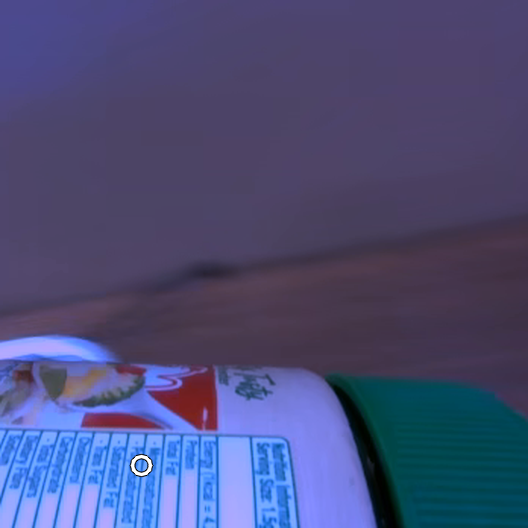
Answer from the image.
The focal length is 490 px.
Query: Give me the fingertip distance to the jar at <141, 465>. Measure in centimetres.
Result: 4.1
